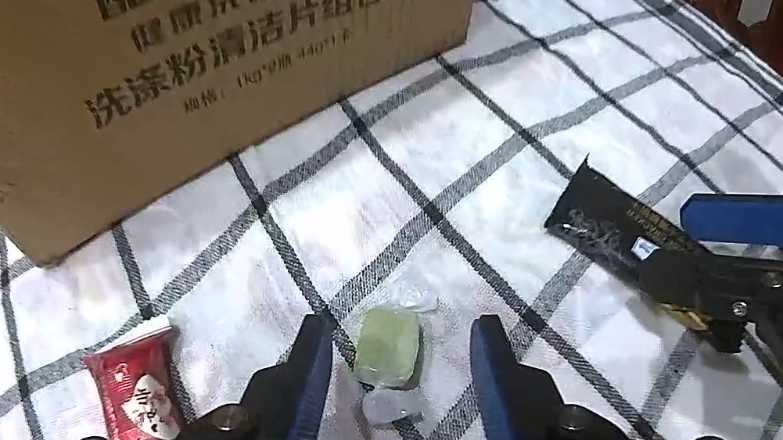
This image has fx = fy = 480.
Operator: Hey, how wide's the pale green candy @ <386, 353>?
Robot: 1.9 centimeters
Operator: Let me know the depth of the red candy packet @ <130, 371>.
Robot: 12.2 centimeters
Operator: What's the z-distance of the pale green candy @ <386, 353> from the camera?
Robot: 14.1 centimeters
